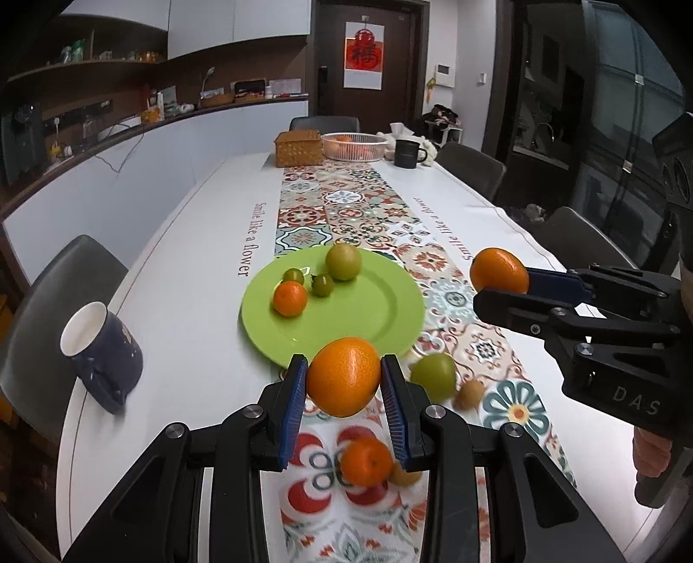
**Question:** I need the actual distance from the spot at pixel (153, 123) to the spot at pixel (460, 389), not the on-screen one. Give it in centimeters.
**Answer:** About 182.2cm.

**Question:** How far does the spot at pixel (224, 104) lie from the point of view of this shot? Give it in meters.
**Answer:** About 1.395m.

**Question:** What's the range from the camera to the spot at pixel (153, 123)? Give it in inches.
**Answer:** About 40.0in.

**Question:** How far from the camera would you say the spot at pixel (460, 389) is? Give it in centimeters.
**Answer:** About 23.2cm.

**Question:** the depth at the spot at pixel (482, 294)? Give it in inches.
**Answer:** About 4.6in.

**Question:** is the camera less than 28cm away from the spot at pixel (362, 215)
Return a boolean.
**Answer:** False

